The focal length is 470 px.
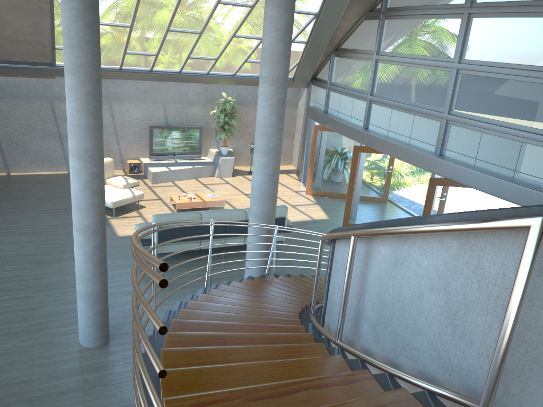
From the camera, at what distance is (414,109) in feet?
30.1

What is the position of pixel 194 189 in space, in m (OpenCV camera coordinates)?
(-2.11, -0.38, 12.85)

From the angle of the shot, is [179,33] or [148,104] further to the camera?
[148,104]

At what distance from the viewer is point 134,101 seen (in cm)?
1353

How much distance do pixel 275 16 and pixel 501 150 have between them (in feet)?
14.1

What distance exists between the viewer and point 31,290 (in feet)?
24.1

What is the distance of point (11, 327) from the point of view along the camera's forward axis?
6.42 metres

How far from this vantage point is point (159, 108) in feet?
45.5

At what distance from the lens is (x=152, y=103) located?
13.7 metres

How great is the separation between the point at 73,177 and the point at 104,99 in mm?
8514

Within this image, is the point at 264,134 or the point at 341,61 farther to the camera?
the point at 341,61

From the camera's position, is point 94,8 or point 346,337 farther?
point 94,8

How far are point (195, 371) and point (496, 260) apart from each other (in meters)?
1.48

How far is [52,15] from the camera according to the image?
921cm

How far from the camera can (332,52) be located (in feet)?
41.1

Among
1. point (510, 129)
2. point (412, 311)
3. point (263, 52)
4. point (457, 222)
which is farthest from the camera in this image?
point (510, 129)

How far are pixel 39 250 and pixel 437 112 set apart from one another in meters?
7.74

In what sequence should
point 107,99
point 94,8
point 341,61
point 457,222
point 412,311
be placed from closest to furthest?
point 457,222 < point 412,311 < point 94,8 < point 341,61 < point 107,99

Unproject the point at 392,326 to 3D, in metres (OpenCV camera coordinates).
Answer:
(0.63, 0.64, 2.45)

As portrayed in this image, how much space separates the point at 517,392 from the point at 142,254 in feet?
4.73

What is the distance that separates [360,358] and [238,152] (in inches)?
519

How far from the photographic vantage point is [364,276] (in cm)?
280

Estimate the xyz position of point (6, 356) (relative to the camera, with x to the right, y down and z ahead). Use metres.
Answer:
(-3.29, 1.91, 5.84)
